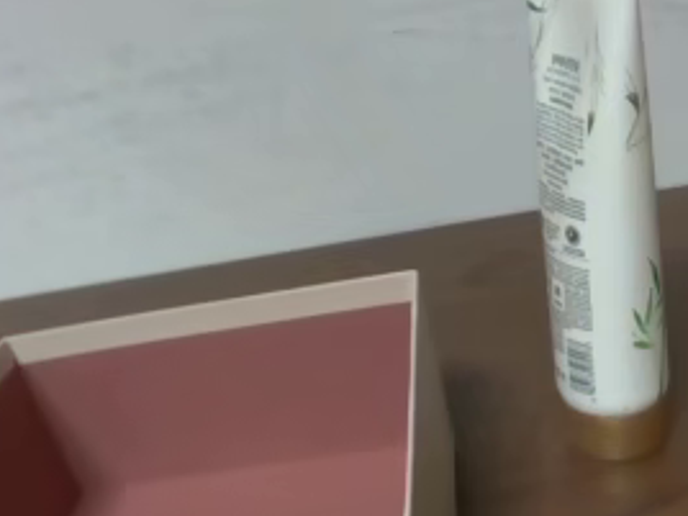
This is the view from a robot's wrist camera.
Prompt: Pick the farther one: the point at <399, 306> or the point at <209, 26>.
Response: The point at <209, 26>

Prompt: Report the depth value at the point at <224, 245>. Answer in cm.
Response: 64.1cm

Prompt: Verify: the point at <219, 504> has smaller depth from the camera than the point at <522, 196>.
Response: Yes

Prompt: Less than 36cm from the camera: is that where the point at <1, 119> is?
Response: No

